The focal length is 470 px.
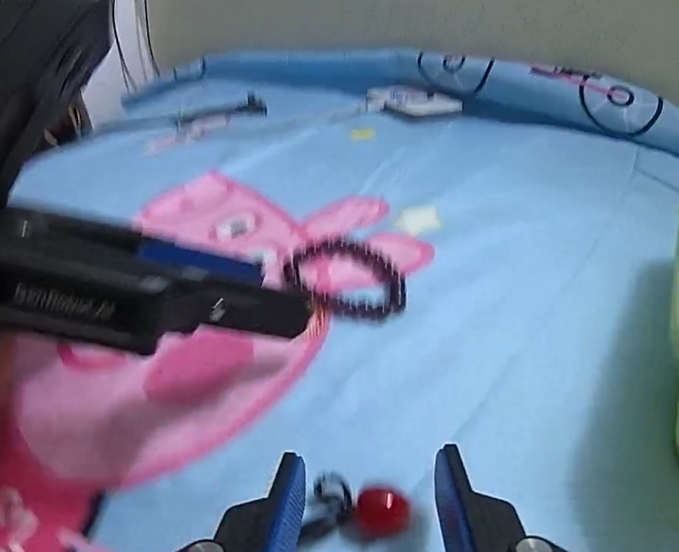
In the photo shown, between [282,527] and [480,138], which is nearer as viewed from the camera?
[282,527]

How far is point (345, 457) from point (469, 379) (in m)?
0.052

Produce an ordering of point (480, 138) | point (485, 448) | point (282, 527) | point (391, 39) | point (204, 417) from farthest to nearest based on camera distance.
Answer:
1. point (391, 39)
2. point (480, 138)
3. point (204, 417)
4. point (485, 448)
5. point (282, 527)

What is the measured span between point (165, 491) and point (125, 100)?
0.725 meters

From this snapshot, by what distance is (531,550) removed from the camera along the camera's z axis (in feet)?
0.218

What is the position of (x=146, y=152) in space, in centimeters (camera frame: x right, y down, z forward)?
(-19.1, -12.7, 43.3)

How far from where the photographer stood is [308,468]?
5.46 inches

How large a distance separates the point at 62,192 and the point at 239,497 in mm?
390

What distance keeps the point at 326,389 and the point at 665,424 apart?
0.403ft

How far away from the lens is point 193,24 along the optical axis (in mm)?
624

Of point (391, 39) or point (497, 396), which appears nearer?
point (497, 396)

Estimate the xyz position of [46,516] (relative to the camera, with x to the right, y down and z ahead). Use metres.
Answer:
(-0.111, 0.082, 0.133)

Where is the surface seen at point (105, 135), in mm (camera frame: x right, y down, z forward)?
(-301, -191, 540)

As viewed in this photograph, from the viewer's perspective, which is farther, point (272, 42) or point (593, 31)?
point (272, 42)

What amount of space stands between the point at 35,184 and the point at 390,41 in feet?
1.354

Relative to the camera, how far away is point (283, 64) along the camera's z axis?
1.755ft

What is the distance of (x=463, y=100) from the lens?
401mm

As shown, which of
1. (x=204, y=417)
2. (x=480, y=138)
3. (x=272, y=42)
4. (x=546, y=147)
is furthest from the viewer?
(x=272, y=42)

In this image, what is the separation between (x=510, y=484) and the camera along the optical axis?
0.405 feet

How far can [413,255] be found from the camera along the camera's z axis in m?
0.224

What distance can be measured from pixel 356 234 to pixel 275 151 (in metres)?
0.156

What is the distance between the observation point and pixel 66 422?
0.168m

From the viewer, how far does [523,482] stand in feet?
0.403
